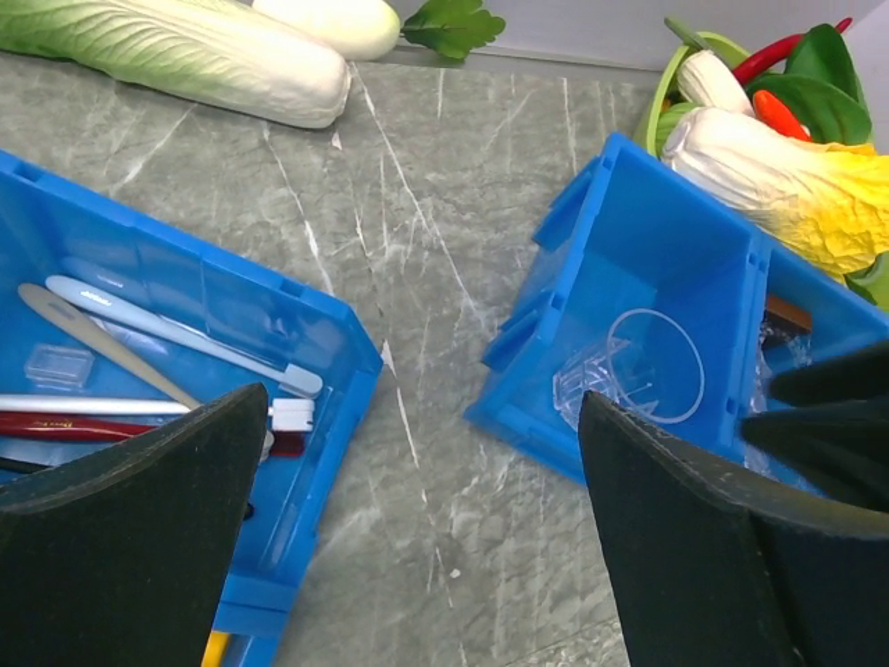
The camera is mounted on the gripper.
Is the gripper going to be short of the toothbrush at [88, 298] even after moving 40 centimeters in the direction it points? no
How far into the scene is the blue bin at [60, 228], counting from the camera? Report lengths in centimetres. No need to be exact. roughly 29 centimeters
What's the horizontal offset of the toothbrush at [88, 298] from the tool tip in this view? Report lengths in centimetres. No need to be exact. 22 centimeters to the left
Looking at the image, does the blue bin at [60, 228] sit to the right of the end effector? no
